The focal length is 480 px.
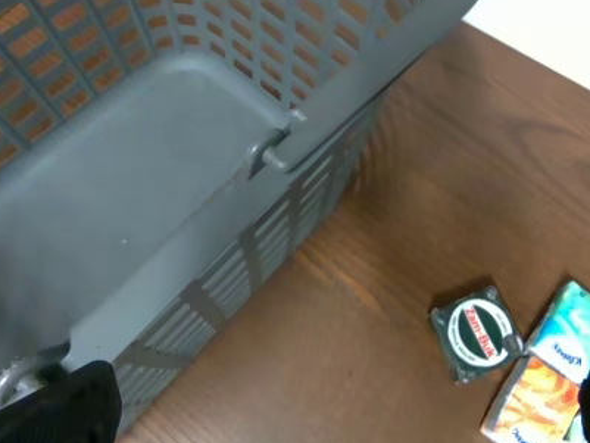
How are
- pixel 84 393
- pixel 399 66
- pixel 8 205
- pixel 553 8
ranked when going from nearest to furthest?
pixel 84 393
pixel 399 66
pixel 8 205
pixel 553 8

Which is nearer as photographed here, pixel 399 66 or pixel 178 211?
pixel 399 66

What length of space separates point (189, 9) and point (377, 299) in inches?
12.05

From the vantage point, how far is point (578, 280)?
423mm

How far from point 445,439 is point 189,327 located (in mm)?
238

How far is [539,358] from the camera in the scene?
37.2cm

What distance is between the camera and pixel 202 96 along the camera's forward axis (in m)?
0.475

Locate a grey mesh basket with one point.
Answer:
[166,131]

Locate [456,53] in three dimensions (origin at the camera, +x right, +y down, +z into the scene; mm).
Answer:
(183, -189, 522)

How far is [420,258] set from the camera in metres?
0.434

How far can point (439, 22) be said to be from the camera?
183mm

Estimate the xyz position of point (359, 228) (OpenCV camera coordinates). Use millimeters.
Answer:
(62, 7, 446)

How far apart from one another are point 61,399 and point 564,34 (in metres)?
0.556

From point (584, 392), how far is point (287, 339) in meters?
0.337

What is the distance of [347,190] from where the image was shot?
1.512 feet

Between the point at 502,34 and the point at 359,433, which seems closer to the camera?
the point at 359,433

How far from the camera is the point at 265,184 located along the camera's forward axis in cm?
16.1

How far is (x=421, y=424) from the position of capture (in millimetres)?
382
